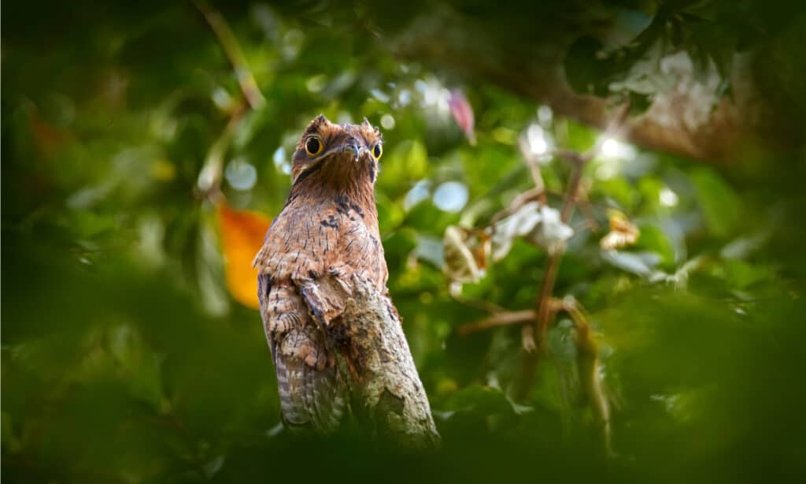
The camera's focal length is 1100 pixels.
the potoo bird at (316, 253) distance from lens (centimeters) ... 93.9
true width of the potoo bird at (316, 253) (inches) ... 4.4
